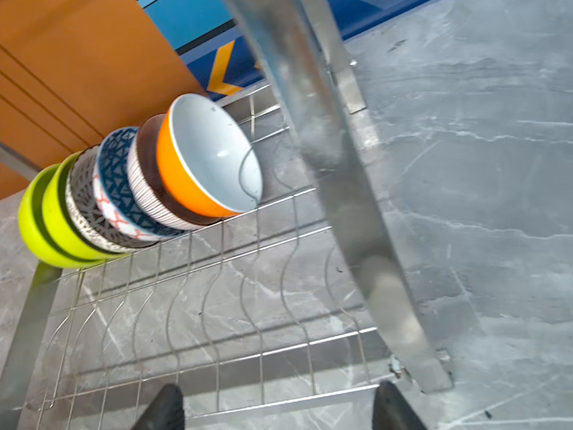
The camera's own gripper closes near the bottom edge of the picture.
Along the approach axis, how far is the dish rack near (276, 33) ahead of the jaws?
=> Approx. 6.3 cm.
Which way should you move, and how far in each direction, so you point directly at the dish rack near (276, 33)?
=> 0.2 cm to the left and 7.5 cm up.
